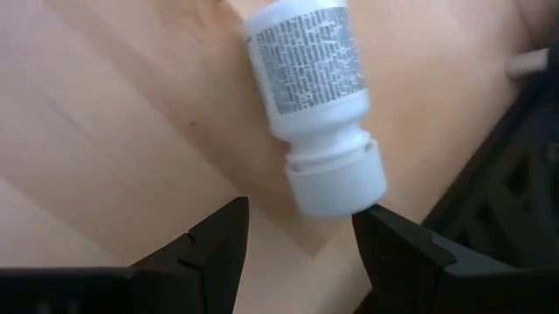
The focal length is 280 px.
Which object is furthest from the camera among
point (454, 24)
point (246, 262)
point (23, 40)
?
point (454, 24)

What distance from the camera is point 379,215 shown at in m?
0.09

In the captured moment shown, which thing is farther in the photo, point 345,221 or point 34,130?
point 345,221

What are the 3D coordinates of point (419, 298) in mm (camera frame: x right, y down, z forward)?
(33, 33, 66)

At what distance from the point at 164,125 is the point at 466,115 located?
15.0cm

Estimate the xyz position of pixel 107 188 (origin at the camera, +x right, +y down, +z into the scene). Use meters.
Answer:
(-0.057, 0.010, 0.094)

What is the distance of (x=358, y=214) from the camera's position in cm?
9.8

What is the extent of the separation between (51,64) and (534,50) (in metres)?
0.24

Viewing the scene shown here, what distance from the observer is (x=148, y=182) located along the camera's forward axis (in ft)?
0.32

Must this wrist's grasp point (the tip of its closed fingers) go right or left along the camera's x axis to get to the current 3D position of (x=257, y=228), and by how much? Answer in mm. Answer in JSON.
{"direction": "left", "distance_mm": 19}

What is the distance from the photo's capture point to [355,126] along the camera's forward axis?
0.09 meters

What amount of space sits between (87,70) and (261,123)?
60 millimetres

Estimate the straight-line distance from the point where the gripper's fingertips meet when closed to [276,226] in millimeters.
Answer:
17

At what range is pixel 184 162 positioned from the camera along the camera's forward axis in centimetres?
10.2

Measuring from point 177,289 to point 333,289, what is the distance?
100 mm

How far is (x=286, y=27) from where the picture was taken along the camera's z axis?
79mm

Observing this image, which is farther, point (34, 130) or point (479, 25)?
point (479, 25)

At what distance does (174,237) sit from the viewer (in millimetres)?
103

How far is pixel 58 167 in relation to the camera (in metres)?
0.09

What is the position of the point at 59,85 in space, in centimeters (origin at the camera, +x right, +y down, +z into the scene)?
(-6.8, -2.2, 8.6)

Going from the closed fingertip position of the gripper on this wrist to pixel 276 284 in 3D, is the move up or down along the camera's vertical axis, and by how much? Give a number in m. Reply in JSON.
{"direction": "down", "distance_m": 0.035}

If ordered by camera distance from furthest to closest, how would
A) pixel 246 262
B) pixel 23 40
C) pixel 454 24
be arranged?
pixel 454 24 > pixel 246 262 > pixel 23 40

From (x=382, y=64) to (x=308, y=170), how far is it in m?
0.07

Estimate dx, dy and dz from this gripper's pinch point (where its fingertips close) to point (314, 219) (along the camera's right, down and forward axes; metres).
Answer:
(0.004, 0.008, 0.014)

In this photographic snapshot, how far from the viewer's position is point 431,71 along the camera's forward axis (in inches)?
5.46

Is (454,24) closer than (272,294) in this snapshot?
No

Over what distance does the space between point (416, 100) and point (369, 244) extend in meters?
0.08
